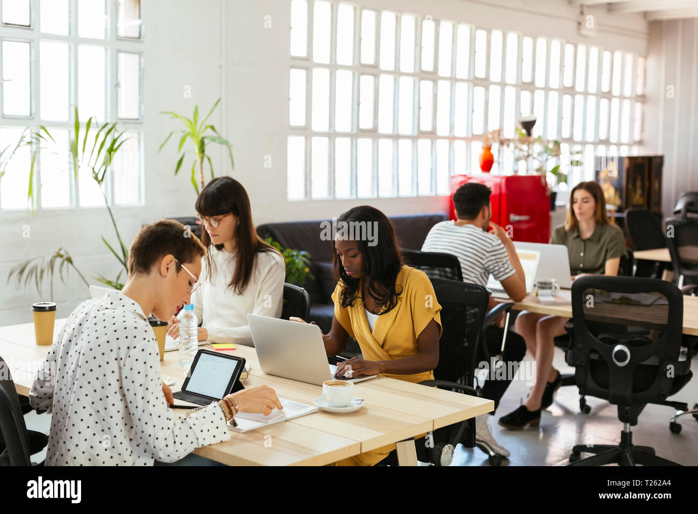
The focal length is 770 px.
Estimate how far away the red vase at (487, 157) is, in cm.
749.6
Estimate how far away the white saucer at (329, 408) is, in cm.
219.7
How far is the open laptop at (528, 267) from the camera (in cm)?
456.6
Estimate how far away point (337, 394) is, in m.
2.199
